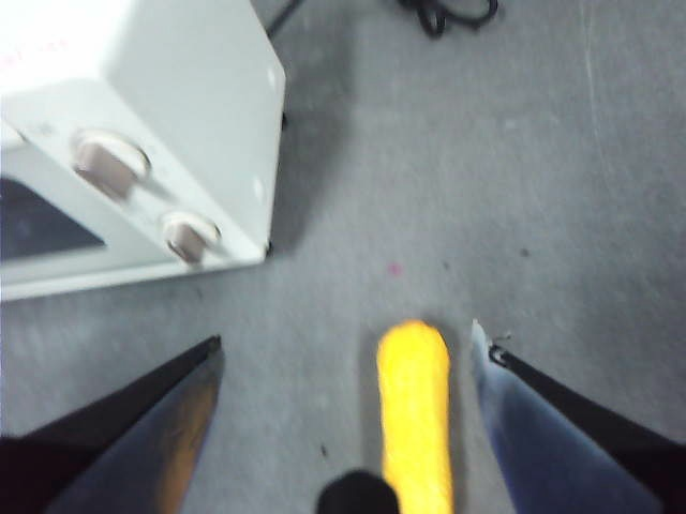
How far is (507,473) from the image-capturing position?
4.37 inches

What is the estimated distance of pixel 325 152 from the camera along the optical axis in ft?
1.412

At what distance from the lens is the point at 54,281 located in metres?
0.385

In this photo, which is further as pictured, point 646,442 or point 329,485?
point 329,485

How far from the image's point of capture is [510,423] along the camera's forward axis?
0.108m

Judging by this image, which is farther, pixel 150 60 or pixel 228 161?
pixel 228 161

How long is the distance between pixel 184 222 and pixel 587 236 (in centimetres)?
26.4

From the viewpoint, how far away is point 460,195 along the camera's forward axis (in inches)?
14.57

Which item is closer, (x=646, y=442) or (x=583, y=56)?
(x=646, y=442)

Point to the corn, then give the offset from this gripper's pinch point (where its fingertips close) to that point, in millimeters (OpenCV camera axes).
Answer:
(415, 411), offset (35, 58, 149)

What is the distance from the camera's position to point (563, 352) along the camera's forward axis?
0.295 metres

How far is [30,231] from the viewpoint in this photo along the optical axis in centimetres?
32.7

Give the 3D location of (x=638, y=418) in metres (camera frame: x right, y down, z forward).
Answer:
(0.159, 0.090, 0.268)

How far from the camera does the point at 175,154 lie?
255mm

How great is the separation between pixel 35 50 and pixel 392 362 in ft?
0.810

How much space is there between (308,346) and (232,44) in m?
0.218

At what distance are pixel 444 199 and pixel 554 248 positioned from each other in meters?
0.088

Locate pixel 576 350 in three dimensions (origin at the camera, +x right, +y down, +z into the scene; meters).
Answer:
(0.136, 0.058, 0.294)
